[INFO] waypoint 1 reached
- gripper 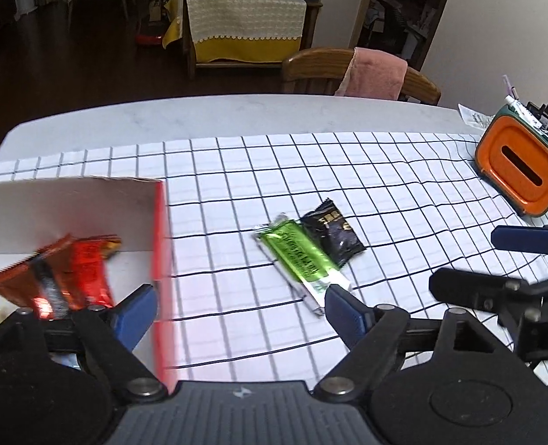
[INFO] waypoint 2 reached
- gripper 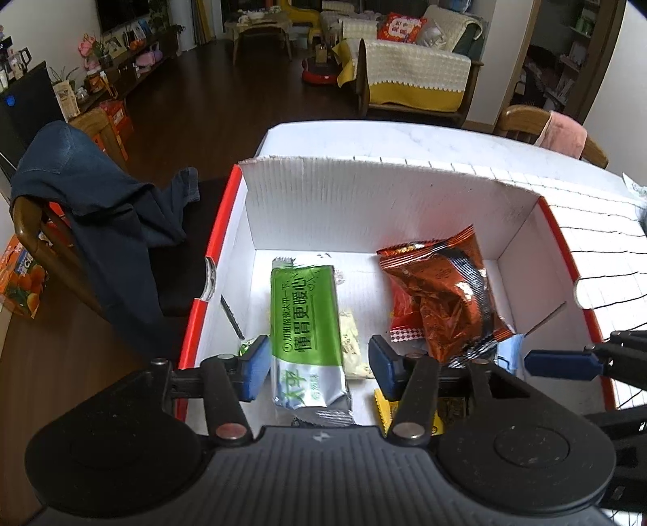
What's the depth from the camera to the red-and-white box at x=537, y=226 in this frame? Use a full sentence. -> The camera sees the red-and-white box at x=537, y=226 at a depth of 22.9 centimetres.
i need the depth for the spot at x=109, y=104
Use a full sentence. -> The distance from the camera to the spot at x=109, y=104 is 151.8 centimetres.
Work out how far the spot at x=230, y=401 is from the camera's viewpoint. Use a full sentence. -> The spot at x=230, y=401 lies at roughly 7.1 centimetres from the camera.
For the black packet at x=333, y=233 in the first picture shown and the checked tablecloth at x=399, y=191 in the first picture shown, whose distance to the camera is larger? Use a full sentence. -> Between the black packet at x=333, y=233 in the first picture shown and the checked tablecloth at x=399, y=191 in the first picture shown, the greater distance from the camera belongs to the checked tablecloth.
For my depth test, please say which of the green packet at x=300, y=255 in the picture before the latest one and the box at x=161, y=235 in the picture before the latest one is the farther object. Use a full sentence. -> In terms of distance to the camera, between the green packet at x=300, y=255 in the picture before the latest one and the box at x=161, y=235 in the picture before the latest one the larger belongs to the green packet.
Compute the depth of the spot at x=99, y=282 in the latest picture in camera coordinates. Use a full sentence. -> The depth at the spot at x=99, y=282 in the latest picture is 51.3 centimetres.
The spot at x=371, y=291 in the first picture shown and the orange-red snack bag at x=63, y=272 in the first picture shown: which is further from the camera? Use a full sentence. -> Of the spot at x=371, y=291 in the first picture shown and the orange-red snack bag at x=63, y=272 in the first picture shown, the more remote from the camera is the spot at x=371, y=291 in the first picture shown.
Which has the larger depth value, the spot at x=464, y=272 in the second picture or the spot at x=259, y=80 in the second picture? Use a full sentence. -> Between the spot at x=464, y=272 in the second picture and the spot at x=259, y=80 in the second picture, the one lying at greater depth is the spot at x=259, y=80 in the second picture.
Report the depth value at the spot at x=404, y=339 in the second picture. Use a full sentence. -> Along the camera's viewing axis, the spot at x=404, y=339 in the second picture is 22.9 centimetres out.
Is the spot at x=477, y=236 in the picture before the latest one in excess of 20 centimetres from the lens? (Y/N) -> Y
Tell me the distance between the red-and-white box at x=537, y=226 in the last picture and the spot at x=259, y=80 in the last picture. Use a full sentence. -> Measured in 3D, the distance from the red-and-white box at x=537, y=226 in the last picture to the spot at x=259, y=80 in the last picture is 264.8 centimetres.
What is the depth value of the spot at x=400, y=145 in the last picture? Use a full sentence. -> The spot at x=400, y=145 in the last picture sits 43.0 centimetres from the camera.
